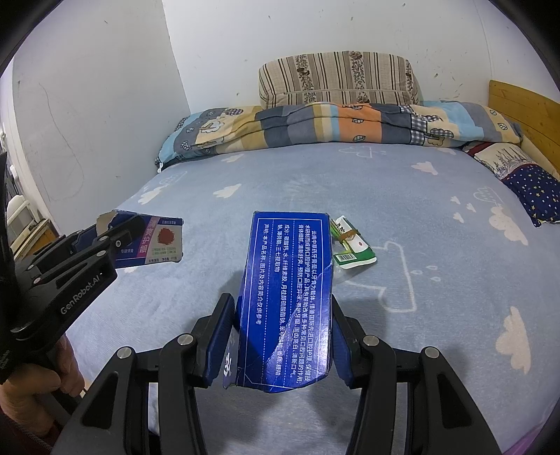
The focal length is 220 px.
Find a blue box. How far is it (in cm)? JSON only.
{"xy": [279, 349], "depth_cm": 8.7}
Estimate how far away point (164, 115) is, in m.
0.936
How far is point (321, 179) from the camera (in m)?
0.514
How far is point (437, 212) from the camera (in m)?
0.336
